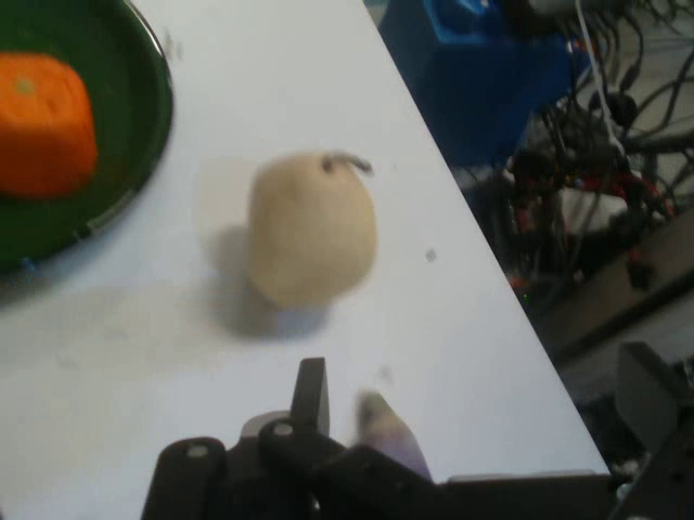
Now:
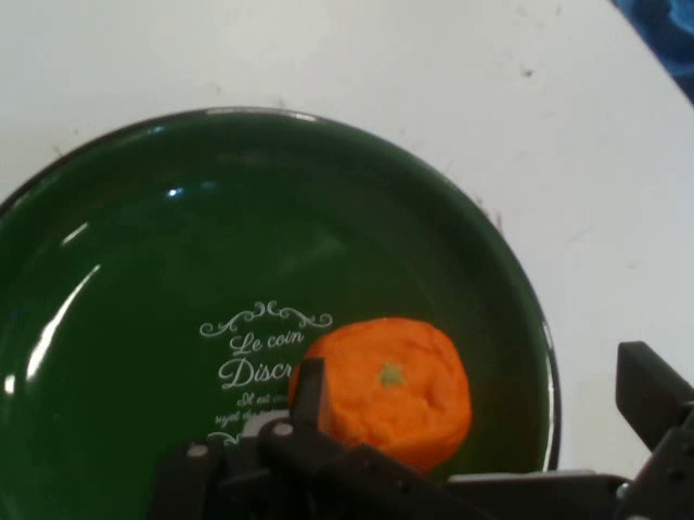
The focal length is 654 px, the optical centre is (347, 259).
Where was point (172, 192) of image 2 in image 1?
out of view
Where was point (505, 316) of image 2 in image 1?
[146, 89]
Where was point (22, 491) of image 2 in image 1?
out of view
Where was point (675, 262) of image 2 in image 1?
[312, 97]
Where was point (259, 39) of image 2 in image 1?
out of view
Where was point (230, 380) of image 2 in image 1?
out of view
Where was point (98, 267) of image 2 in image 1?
out of view
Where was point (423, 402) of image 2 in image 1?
[43, 104]
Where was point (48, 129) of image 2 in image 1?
out of view
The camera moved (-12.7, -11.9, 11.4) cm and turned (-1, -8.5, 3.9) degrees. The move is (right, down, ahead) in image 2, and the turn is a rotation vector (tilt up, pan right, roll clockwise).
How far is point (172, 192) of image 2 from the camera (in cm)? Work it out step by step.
Same point in image 1: out of view, so can't triangulate
Depth ≈ 28.5 cm
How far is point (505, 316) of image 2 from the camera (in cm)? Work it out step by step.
Same point in image 1: (146, 89)
Lens distortion: small
Corrected for the turn = (146, 89) rotated by (1, 8.5, -3.9) degrees = (237, 93)
Disparity in x = 237 - 505 = -268 px
Pixels from centre = 237 - 347 = -110 px
Depth = (focal length · move right - pixels from centre · move ahead) / disparity = (654 · (-12.7) - (-110) · 11.4) / (-268) = (-8305.8 - (-1254)) / (-268) = -7051.8 / (-268) = 26.3 cm
